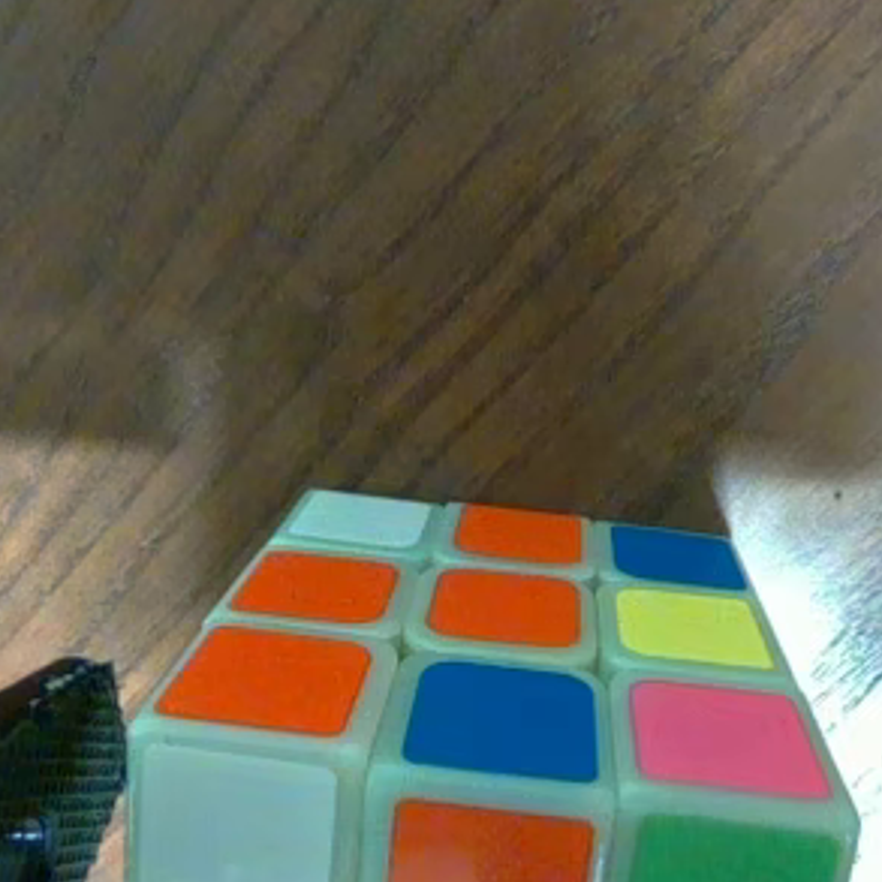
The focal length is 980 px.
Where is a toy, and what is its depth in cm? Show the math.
Pixel: (477, 739)
Opposite edges: (139, 713), (808, 713)
Span in the image = 808 - 139 = 669 px
Physical span ~ 5.4 cm
Depth = focal length * physical span / span in the image = 980 * 5.4 / 669 = 7.9 cm
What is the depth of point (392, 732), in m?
0.075
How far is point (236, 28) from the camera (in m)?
0.114
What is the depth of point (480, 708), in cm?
7.9
